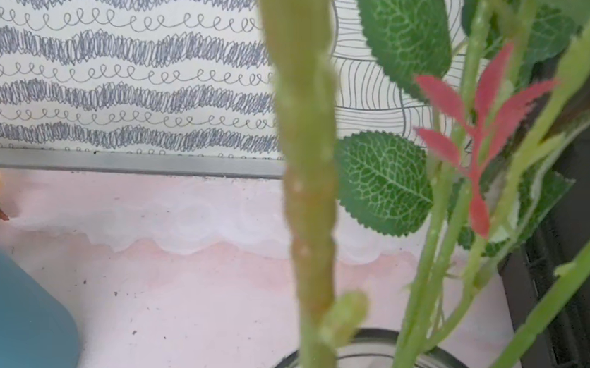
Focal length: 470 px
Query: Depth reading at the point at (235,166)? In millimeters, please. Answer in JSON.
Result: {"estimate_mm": 506}
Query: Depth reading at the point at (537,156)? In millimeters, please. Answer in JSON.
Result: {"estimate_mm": 99}
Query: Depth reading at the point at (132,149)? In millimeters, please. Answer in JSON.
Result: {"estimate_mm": 520}
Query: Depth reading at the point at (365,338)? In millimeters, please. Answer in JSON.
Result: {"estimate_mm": 168}
